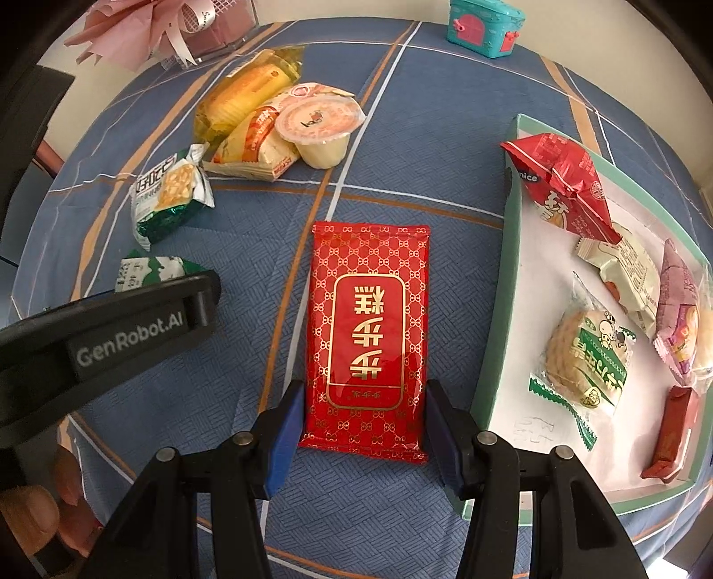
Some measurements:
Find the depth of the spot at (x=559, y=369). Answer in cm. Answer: approx. 10.3cm
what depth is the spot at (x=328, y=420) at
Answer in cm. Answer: approx. 11.0cm
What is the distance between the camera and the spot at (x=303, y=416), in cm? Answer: approx. 11.0cm
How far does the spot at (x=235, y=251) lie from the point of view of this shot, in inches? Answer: approx. 5.5in
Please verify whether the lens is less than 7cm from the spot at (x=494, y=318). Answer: no
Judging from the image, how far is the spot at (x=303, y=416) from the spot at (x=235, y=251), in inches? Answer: approx. 3.8in
